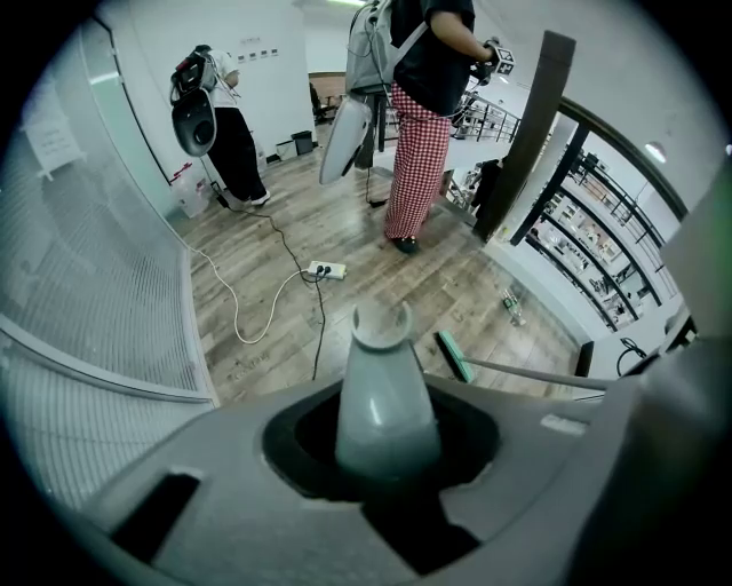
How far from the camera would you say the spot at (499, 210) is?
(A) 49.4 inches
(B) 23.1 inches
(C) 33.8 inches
C
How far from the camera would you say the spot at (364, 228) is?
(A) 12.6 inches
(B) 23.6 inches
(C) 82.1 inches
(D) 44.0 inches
D
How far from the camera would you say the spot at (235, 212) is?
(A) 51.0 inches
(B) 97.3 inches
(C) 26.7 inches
A
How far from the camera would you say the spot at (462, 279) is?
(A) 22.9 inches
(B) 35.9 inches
B
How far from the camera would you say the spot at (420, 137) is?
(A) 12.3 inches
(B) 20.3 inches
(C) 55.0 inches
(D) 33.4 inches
B
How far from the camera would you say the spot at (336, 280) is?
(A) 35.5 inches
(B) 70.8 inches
A
